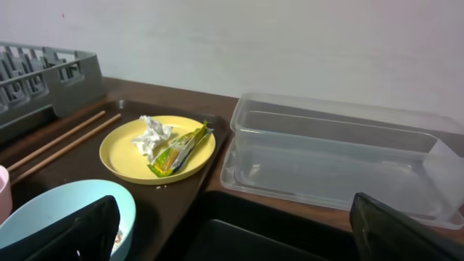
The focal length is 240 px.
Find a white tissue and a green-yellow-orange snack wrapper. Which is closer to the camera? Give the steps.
White tissue: pixel (156, 134), depth ≈ 39.4 cm
Green-yellow-orange snack wrapper: pixel (170, 162), depth ≈ 35.2 cm
Depths: 35.2 < 39.4
Closer: green-yellow-orange snack wrapper
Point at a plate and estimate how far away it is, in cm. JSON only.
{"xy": [123, 160], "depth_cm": 37.5}
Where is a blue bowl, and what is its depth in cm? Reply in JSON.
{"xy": [69, 196], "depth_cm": 26.0}
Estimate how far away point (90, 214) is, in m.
0.080
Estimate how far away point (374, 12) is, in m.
0.463
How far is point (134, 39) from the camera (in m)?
0.638
